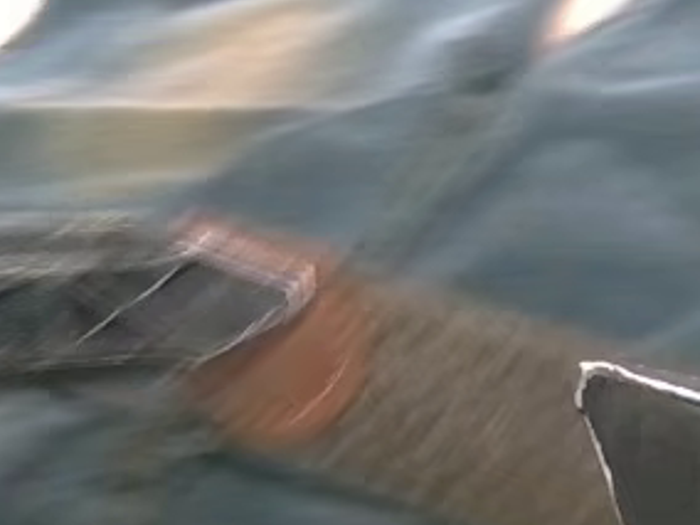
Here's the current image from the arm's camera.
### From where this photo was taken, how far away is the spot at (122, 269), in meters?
0.180 meters

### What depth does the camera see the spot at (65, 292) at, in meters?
0.175 meters

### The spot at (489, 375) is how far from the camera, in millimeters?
197 millimeters

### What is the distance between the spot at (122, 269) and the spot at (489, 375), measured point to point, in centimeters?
7.5 centimeters

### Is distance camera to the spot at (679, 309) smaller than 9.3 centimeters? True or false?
False

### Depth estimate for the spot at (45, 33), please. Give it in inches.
18.3 inches

